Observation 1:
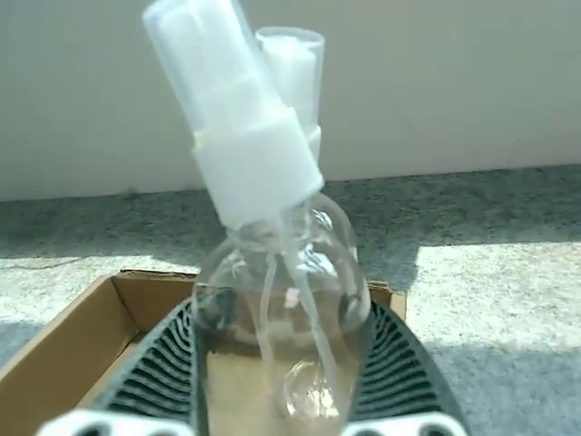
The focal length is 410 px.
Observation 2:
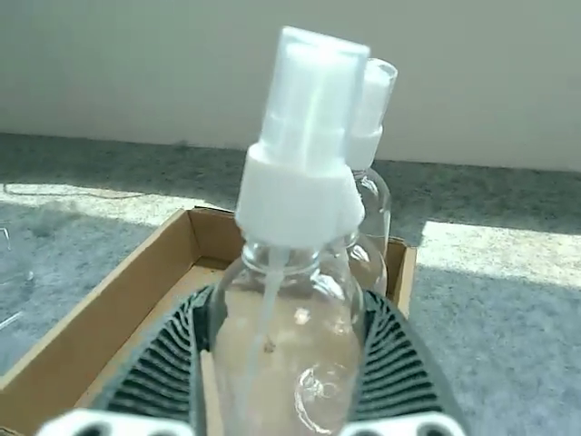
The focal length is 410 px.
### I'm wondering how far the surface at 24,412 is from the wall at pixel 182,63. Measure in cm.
33.9 centimetres

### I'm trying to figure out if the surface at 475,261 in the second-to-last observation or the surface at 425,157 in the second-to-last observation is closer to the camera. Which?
the surface at 475,261 in the second-to-last observation

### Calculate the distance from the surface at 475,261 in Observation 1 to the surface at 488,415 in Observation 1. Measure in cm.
10.1 centimetres

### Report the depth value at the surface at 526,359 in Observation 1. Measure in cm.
18.2 centimetres

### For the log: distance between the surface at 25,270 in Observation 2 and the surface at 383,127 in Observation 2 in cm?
32.3 centimetres

